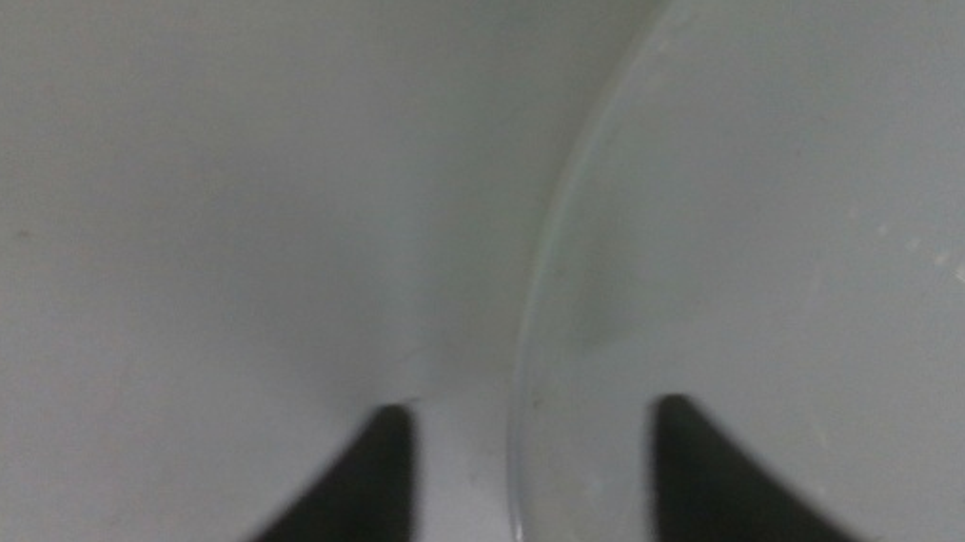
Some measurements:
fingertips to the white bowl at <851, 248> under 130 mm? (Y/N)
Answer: Y
